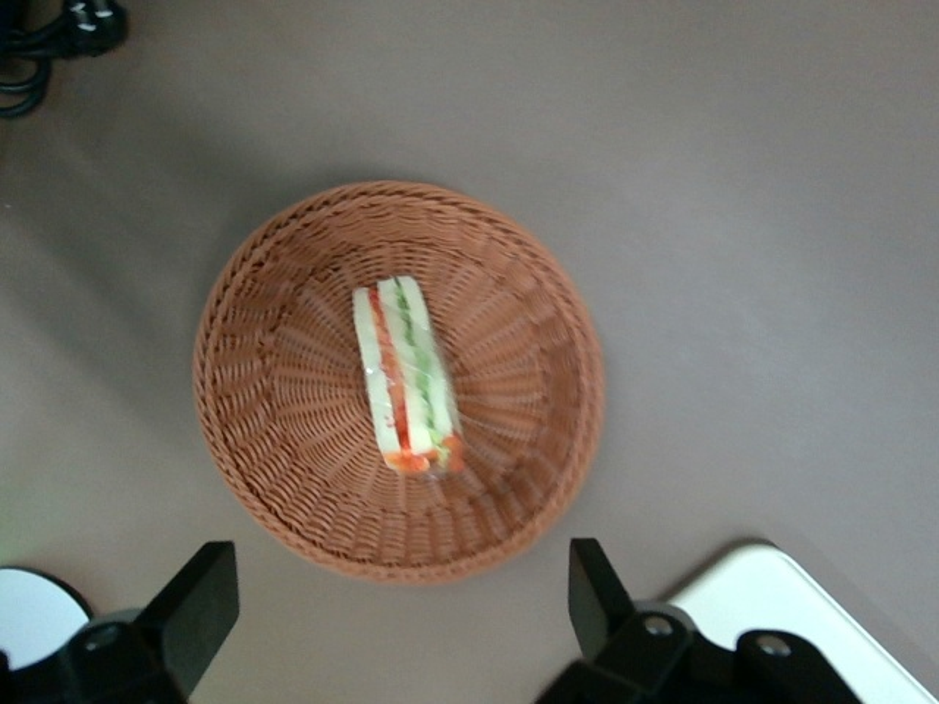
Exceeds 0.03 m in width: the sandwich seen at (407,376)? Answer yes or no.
yes

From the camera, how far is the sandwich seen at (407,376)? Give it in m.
around 0.35 m

